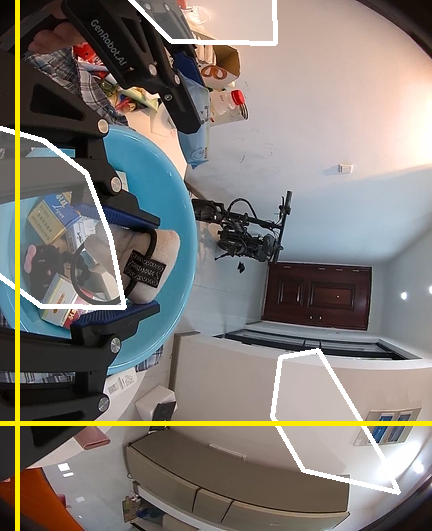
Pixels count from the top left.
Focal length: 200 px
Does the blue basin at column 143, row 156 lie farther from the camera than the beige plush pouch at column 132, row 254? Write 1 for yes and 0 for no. 1
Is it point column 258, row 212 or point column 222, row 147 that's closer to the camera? Point column 222, row 147.
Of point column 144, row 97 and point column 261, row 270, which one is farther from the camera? Point column 261, row 270.
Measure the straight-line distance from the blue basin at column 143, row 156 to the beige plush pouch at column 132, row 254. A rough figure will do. Approx. 21 cm.
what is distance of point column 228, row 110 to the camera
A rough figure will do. Approx. 37 cm.
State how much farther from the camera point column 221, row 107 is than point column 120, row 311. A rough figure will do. Approx. 27 cm.
